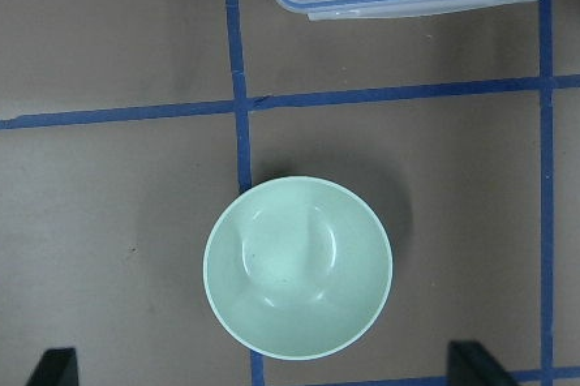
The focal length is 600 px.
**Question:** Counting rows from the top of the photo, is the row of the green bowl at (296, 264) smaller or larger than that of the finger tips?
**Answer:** smaller

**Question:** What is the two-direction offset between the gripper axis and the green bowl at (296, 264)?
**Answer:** 2.1 inches to the right / 2.8 inches down

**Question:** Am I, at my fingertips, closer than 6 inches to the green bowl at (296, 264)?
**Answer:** no

